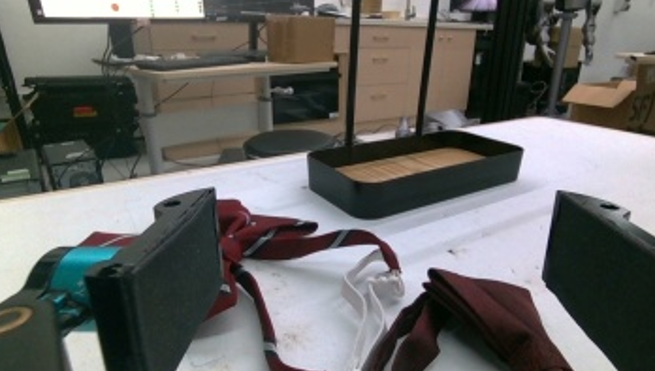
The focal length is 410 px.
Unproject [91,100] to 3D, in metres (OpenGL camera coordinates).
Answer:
(-1.364, 0.490, -2.396)

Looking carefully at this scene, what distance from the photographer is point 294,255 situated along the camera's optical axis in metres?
0.24

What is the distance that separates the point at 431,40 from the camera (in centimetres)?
40.2

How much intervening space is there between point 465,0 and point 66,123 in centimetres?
319.9

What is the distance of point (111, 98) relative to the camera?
2.44 metres

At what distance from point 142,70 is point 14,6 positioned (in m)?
1.68

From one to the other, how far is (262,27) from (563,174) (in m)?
1.76

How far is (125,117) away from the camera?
98.72 inches

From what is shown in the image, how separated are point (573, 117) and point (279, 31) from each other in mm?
1548

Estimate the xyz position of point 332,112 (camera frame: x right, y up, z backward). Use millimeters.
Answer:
(39, 551, -3074)

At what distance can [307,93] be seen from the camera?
295.7 centimetres

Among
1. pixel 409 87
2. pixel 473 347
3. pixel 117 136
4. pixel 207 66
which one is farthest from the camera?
pixel 409 87

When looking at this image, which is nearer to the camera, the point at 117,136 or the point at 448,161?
the point at 448,161

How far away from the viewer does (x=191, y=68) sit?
1397 mm

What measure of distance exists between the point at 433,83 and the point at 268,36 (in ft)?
6.37

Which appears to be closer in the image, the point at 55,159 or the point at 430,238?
the point at 430,238

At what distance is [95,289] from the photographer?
0.06 m

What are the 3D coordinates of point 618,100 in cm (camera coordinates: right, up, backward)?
(137.8, 40.2, -187.4)

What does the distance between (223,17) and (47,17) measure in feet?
2.14

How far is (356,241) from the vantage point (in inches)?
9.14

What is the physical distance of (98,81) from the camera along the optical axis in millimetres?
2385

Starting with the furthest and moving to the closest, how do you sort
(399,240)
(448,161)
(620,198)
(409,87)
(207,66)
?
(409,87) > (207,66) > (448,161) > (620,198) > (399,240)
